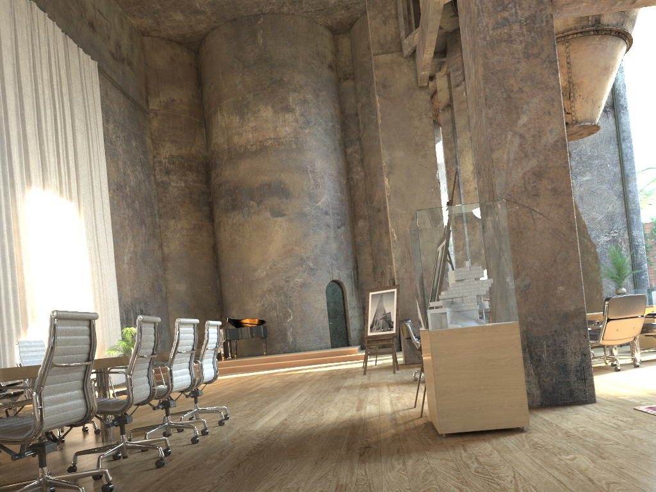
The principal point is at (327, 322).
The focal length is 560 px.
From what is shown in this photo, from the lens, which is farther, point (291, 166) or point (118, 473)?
point (291, 166)

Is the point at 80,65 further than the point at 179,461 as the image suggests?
Yes

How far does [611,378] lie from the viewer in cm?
599

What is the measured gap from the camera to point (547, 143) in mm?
4622

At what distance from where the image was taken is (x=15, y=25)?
1156 centimetres

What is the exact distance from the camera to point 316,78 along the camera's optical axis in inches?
752

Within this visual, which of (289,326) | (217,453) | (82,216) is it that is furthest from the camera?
(289,326)

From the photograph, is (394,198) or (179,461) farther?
(394,198)

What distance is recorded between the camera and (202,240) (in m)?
19.9

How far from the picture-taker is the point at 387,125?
1169cm

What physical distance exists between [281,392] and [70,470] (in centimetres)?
463

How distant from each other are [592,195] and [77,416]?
1050cm

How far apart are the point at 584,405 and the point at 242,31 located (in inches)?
715

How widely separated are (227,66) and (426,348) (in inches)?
698

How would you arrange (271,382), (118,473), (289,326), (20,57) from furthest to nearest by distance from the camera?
1. (289,326)
2. (20,57)
3. (271,382)
4. (118,473)

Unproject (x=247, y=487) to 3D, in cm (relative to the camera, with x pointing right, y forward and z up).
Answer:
(-43, 299, -88)

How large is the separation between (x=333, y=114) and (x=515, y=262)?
54.0ft

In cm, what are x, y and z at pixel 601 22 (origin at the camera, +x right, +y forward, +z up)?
(404, 833, 443)

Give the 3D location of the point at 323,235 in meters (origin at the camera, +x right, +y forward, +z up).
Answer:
(-0.14, 18.78, 2.89)

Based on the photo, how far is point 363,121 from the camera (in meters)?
19.7

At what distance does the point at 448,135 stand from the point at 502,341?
9981mm

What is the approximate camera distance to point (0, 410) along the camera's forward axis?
10162 mm

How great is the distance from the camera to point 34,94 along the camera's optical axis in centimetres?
1209
